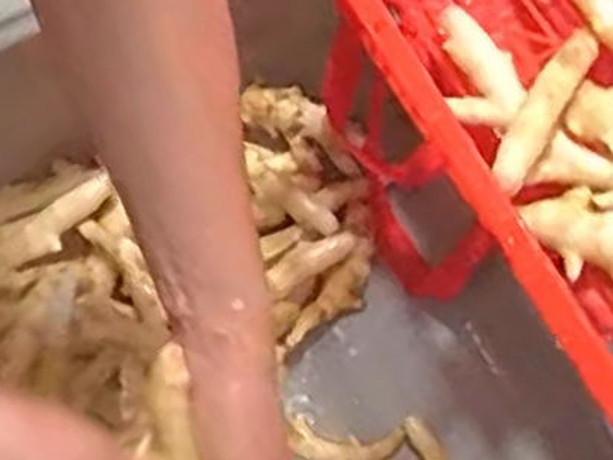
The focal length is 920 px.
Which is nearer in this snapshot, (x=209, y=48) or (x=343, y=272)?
(x=209, y=48)

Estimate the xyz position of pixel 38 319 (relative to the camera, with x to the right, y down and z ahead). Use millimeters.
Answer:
(-186, 62, 652)

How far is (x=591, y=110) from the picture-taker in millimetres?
481

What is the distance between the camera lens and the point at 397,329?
0.66 meters

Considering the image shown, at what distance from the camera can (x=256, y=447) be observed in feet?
1.42

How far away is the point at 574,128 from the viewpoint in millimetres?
487

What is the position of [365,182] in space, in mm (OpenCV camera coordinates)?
(43, -34, 658)

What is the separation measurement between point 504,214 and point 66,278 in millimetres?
375

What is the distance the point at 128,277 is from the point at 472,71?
0.28 meters

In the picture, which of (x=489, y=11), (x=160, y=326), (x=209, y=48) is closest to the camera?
(x=209, y=48)

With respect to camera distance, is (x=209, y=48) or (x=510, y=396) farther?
(x=510, y=396)

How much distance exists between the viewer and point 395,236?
2.191 ft

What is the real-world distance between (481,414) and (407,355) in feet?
0.22

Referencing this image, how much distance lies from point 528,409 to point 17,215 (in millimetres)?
379

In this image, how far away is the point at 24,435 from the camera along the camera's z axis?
0.37m

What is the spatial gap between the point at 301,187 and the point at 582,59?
0.797 ft

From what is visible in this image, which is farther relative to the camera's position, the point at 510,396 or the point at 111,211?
the point at 111,211

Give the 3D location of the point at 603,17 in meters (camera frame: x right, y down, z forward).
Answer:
(0.162, -0.116, 0.498)

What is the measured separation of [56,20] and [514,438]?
0.39 metres

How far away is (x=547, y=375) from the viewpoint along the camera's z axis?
0.60 metres

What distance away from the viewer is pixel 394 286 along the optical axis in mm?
665

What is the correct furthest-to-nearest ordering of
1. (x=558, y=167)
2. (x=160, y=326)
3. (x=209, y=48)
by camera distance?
(x=160, y=326) → (x=558, y=167) → (x=209, y=48)

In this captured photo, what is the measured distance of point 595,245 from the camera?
1.533 feet
